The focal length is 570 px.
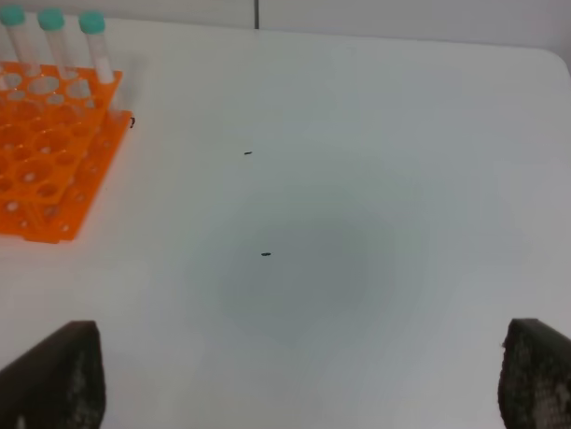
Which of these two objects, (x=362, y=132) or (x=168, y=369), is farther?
(x=362, y=132)

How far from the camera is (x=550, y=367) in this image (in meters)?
0.107

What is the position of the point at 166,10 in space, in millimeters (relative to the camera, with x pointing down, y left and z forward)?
(-257, 150, 723)

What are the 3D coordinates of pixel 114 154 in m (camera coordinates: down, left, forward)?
(-0.058, 0.166, 0.555)

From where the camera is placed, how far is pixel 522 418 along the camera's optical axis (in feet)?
0.385

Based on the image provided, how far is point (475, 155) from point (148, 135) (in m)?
0.330

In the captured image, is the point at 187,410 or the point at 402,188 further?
the point at 402,188

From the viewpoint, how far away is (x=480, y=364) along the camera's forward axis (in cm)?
42.0

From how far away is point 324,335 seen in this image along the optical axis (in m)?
0.431

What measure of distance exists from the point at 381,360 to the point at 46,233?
291mm

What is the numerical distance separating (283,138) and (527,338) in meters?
0.480

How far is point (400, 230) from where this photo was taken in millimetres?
505

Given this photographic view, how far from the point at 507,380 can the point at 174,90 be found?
1.839 feet

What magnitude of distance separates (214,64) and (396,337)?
39.3 cm

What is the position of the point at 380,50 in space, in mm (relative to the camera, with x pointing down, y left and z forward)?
(-201, -116, 700)

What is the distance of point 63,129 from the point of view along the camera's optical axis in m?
0.494

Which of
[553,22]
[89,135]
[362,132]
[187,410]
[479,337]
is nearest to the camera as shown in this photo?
[187,410]

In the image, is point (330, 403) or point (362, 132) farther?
point (362, 132)

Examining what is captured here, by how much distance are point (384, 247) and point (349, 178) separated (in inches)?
3.40

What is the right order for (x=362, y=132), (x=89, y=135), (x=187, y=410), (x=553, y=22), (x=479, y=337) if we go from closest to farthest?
(x=187, y=410)
(x=479, y=337)
(x=89, y=135)
(x=362, y=132)
(x=553, y=22)

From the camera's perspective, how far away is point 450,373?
1.360 ft

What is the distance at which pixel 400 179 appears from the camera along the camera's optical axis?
1.795 ft

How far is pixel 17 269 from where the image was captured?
461 mm
